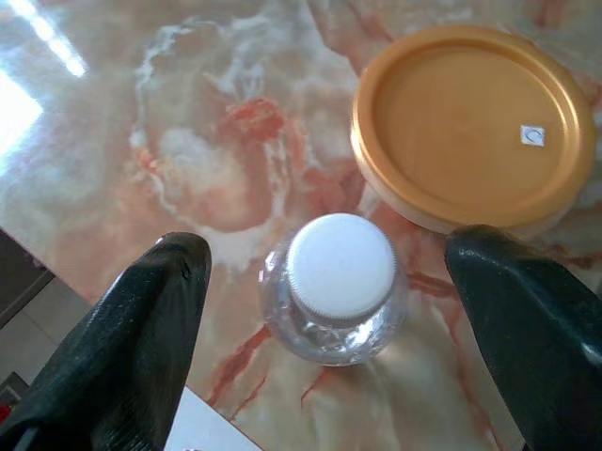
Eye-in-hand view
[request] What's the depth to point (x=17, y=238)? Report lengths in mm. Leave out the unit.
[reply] 241
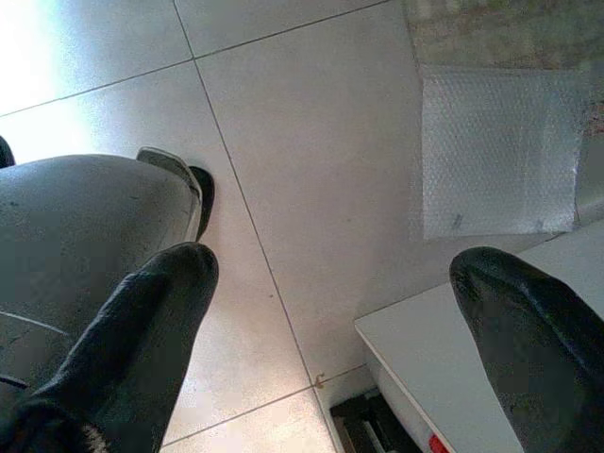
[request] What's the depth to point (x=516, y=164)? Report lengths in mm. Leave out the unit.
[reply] 620
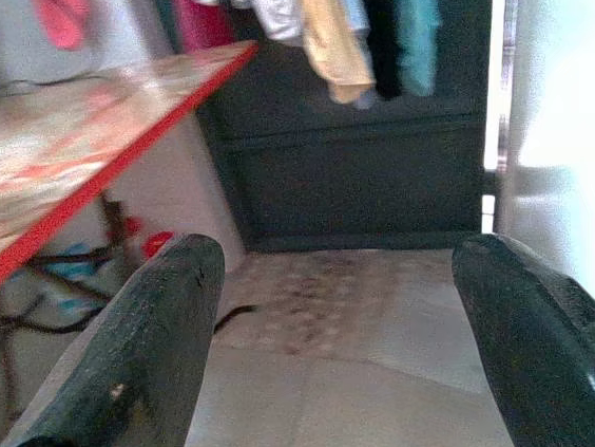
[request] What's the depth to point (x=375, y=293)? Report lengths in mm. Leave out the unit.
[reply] 1201
